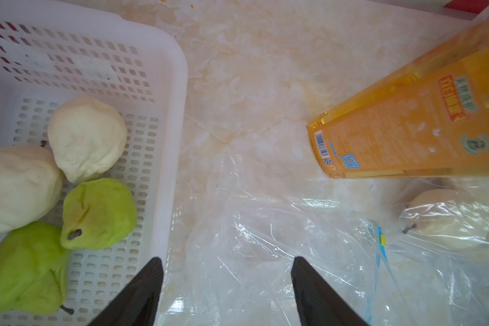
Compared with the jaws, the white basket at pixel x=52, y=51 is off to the left.
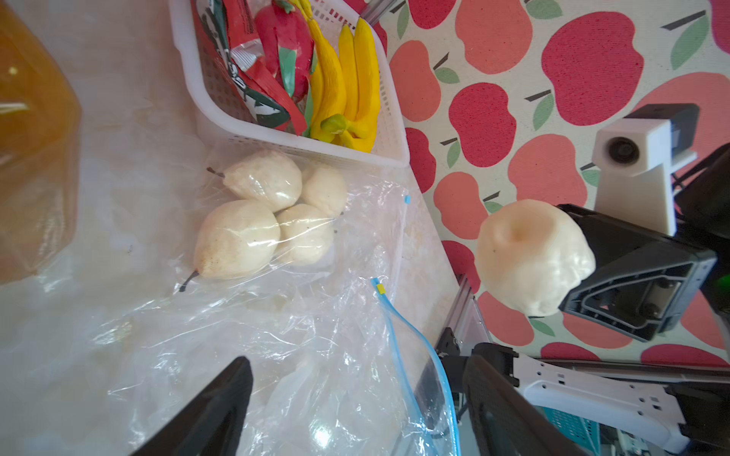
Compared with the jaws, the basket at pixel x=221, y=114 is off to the left.
